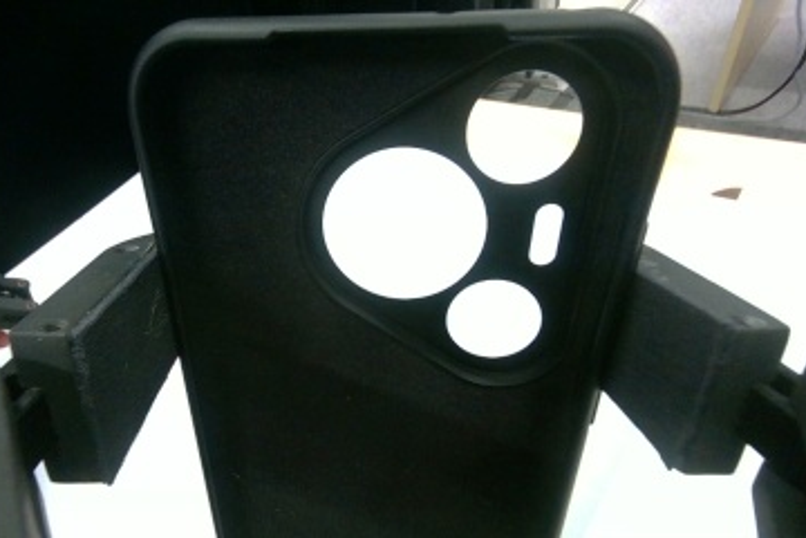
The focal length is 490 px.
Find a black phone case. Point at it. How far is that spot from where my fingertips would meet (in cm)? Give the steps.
Where the fingertips would meet: at (375, 297), depth ≈ 11.2 cm
Black phone case: at (375, 433), depth ≈ 9.5 cm
Forward = object depth - fingertip depth = 9.5 - 11.2 = -1.7 cm
Right of the fingertips ≈ -0.1 cm
Down from the fingertips ≈ 2.6 cm
Straight-line distance = sqrt(forward^2 + right^2 + down^2) = sqrt((-1.7)^2 + (-0.1)^2 + 2.6^2) = 3.1 cm
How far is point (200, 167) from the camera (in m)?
0.079
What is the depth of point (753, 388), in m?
0.066
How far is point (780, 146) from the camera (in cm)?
37.0
